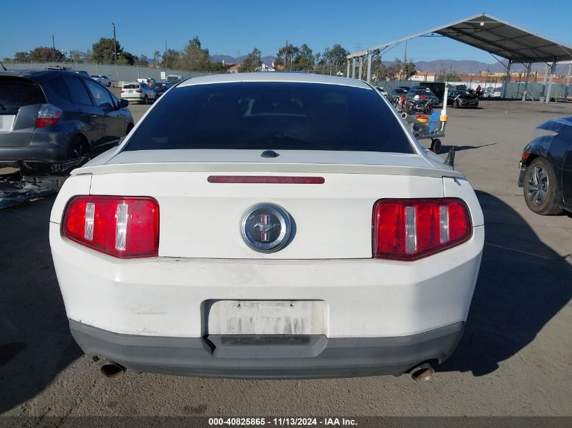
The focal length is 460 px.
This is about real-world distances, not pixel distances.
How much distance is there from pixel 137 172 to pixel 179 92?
1.41 meters

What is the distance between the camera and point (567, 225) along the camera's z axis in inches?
227

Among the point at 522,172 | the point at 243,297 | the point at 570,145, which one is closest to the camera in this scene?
the point at 243,297

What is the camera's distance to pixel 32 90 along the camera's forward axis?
20.7 feet

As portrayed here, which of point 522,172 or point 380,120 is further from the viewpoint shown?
point 522,172

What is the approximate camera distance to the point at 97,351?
203cm

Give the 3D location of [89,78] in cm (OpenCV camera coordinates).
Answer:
(-335, -232, 779)

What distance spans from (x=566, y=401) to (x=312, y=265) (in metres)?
1.78

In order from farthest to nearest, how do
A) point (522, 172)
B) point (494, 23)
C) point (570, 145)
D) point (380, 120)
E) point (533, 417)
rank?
point (494, 23), point (522, 172), point (570, 145), point (380, 120), point (533, 417)

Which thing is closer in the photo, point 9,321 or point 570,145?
point 9,321

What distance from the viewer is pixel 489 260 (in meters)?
4.52

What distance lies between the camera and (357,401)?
2510 mm

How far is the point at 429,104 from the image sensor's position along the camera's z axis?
24.5m

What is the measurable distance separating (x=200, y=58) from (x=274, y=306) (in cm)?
8164

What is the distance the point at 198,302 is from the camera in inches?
74.4

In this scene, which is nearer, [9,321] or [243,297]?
[243,297]

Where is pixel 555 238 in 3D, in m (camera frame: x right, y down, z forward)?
(3.12, 0.28, 5.28)

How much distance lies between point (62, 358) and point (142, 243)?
4.76ft

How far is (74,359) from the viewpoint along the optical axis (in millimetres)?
2842

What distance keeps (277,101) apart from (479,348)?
213 cm

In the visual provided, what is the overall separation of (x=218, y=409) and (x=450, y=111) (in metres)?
32.7

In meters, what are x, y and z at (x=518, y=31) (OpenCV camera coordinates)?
(19.32, -15.21, 37.97)

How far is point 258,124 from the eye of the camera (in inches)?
110
